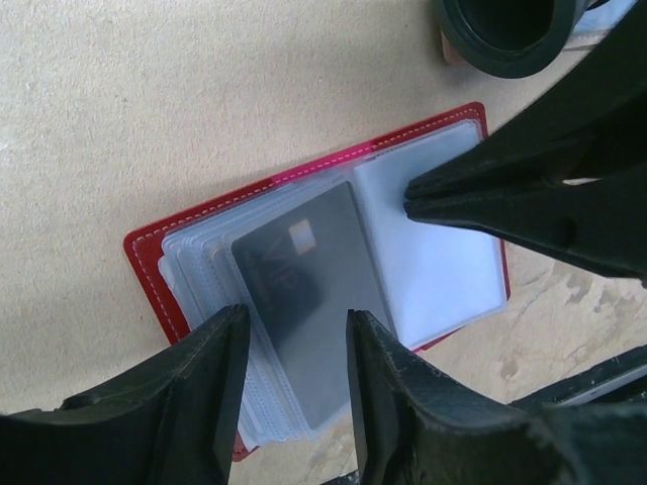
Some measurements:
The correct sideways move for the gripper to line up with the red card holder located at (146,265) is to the left.
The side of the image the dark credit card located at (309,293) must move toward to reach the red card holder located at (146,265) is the left.
